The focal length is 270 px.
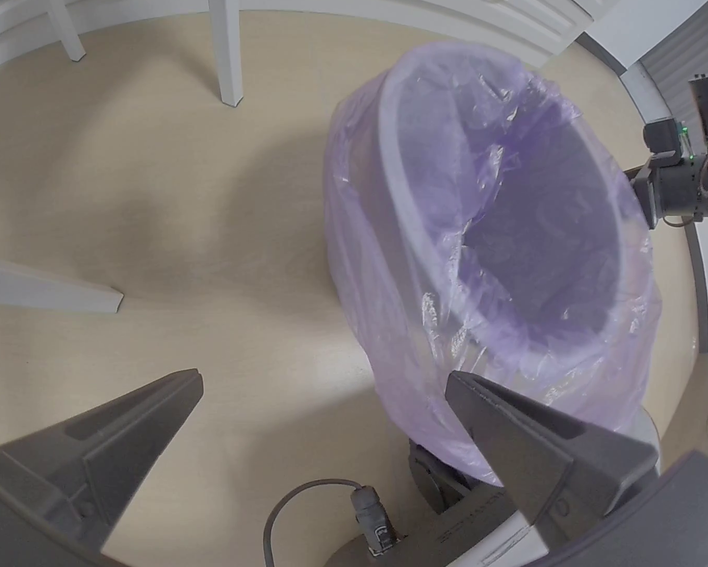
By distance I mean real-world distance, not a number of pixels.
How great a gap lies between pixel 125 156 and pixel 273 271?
27.4 cm

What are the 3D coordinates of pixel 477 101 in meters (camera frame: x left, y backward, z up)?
(-0.107, -0.182, 0.144)

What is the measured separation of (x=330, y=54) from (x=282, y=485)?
0.690m

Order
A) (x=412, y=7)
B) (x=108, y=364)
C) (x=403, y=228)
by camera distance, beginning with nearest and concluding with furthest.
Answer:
(x=403, y=228) → (x=108, y=364) → (x=412, y=7)

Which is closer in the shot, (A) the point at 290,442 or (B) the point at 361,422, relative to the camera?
(A) the point at 290,442

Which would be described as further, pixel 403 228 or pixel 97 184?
pixel 97 184

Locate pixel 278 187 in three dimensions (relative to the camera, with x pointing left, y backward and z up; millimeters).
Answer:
(100, -333, 127)

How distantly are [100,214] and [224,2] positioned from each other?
0.995ft

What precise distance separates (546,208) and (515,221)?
3.2cm

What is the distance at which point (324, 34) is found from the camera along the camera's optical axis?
39.6cm

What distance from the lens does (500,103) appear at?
0.188m

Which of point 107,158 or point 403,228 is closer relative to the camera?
point 403,228

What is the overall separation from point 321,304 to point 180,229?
201 millimetres

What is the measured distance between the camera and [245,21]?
34.7cm

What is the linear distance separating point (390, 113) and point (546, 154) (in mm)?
186

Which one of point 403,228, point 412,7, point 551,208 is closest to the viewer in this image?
point 403,228

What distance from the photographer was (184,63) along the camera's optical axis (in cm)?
30.4

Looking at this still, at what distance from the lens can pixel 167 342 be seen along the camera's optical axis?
27.1cm

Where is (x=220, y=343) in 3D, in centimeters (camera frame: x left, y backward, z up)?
(15.4, -29.1, -7.4)

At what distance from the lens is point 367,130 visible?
124 mm

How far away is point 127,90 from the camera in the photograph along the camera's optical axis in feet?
0.885

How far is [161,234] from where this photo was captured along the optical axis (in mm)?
280

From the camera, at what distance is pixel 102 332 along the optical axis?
24.4 centimetres
